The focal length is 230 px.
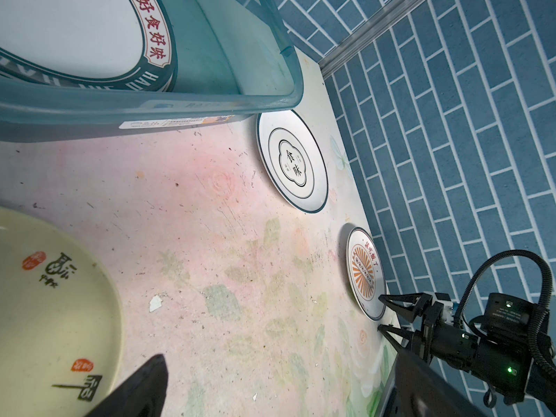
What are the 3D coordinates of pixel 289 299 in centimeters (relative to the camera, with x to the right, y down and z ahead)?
(1.5, 11.6, 31.0)

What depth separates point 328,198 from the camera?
483mm

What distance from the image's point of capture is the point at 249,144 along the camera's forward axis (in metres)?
0.34

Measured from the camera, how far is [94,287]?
0.16m

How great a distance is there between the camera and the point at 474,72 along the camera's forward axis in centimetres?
51.1

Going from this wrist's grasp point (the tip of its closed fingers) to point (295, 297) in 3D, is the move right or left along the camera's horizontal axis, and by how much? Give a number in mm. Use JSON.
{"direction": "right", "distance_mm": 23}

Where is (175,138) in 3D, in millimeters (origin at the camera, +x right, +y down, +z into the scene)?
(-107, -68, 251)

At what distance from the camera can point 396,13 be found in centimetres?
58.2

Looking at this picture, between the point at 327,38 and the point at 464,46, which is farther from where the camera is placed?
the point at 327,38

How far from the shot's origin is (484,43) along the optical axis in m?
0.50

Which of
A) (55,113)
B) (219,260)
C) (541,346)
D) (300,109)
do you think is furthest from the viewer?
(300,109)

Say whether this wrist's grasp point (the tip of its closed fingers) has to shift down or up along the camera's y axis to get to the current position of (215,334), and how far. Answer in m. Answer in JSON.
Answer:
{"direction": "down", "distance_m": 0.058}

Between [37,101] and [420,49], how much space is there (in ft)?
2.33

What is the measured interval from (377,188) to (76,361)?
2.211 ft

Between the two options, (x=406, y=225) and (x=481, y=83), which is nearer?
(x=481, y=83)

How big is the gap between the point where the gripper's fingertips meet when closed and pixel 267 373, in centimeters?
19.8

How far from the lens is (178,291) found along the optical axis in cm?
20.7

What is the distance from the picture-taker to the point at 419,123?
584 millimetres

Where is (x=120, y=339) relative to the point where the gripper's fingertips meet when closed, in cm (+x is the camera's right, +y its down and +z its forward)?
(-10.8, 2.6, 6.2)

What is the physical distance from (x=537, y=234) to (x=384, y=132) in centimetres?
38.2

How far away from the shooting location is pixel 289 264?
1.085 feet

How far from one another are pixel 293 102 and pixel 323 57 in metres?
0.50

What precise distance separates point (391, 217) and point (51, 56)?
0.68 metres

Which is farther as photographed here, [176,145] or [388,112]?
[388,112]

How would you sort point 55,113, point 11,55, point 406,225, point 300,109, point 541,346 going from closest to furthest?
1. point 55,113
2. point 11,55
3. point 541,346
4. point 300,109
5. point 406,225

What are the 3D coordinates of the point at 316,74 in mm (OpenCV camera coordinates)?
(98, -317, 612)

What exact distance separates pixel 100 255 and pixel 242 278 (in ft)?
0.44
